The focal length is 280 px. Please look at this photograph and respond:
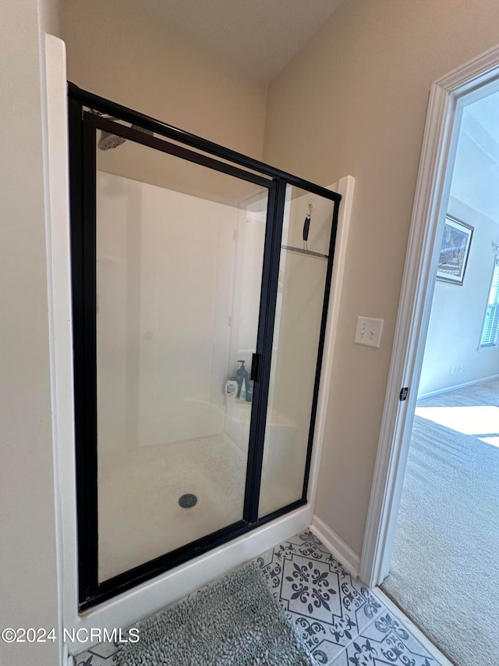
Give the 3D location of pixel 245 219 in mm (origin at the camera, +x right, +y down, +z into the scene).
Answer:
(-24, -769, 1857)

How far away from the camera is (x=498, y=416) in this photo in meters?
3.32

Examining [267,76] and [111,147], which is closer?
[111,147]

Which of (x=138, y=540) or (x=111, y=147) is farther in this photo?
(x=138, y=540)

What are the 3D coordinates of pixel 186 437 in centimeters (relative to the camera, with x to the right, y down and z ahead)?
(-48, 80, 211)

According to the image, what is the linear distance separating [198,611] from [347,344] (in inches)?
51.3

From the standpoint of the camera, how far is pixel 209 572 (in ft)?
4.10

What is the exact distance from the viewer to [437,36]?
1.01m

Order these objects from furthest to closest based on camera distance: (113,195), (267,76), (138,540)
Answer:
1. (267,76)
2. (113,195)
3. (138,540)

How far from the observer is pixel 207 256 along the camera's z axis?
2049 millimetres

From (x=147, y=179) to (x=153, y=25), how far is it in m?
0.89

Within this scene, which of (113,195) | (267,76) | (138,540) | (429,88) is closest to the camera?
(429,88)

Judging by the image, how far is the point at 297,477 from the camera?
5.34 feet

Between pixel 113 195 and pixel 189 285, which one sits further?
pixel 189 285

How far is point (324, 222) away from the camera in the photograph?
1.45 meters

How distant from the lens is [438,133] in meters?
1.01

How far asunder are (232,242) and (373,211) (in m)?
1.08

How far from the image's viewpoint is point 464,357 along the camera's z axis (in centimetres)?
414

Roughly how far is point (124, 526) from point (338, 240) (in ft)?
5.57

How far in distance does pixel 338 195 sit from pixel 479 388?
458 centimetres

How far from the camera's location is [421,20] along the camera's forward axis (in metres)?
1.06

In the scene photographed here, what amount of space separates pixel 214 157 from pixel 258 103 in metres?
1.36

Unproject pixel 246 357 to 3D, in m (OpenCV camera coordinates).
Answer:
(-0.02, 0.18, 2.01)
